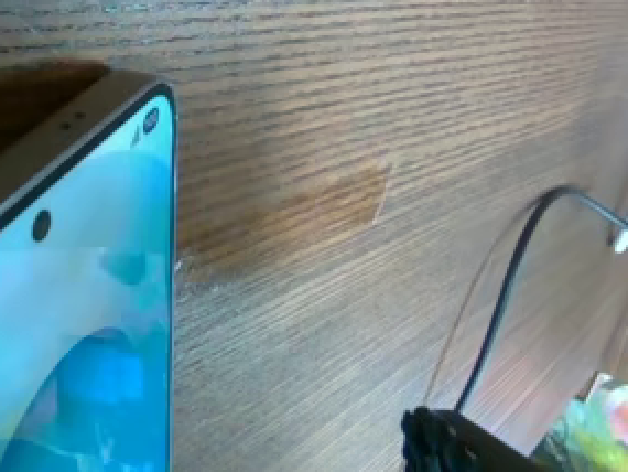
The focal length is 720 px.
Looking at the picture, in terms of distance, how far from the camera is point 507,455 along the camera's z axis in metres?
0.087

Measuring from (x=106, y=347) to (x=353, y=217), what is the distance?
9.2 centimetres

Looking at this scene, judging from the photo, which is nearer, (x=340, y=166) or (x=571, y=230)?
(x=340, y=166)

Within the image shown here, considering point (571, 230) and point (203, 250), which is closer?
point (203, 250)

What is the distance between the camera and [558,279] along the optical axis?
450 millimetres

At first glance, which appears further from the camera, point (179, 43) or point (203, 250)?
point (203, 250)

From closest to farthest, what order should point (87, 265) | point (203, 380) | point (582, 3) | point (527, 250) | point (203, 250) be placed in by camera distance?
point (87, 265), point (203, 250), point (203, 380), point (582, 3), point (527, 250)

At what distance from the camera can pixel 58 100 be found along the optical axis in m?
0.087

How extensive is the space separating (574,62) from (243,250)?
18.5cm

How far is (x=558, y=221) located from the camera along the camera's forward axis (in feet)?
1.220

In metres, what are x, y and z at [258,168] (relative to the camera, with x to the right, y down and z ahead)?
(-0.010, -0.013, 0.133)

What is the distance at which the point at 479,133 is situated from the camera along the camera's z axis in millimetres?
225

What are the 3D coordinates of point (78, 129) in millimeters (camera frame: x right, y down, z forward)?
(-27, -12, 79)

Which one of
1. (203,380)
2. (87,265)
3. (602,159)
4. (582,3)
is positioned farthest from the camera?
(602,159)

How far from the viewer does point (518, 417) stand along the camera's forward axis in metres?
0.580

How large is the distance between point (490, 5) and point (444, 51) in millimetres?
22

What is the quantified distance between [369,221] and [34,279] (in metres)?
0.120

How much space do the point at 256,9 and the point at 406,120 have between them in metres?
0.072

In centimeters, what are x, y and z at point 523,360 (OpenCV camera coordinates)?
(12.5, 7.6, 47.7)

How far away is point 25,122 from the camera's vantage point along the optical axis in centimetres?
8.4

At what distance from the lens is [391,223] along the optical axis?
199mm

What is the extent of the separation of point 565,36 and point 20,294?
225mm

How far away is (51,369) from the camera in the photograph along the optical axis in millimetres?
83
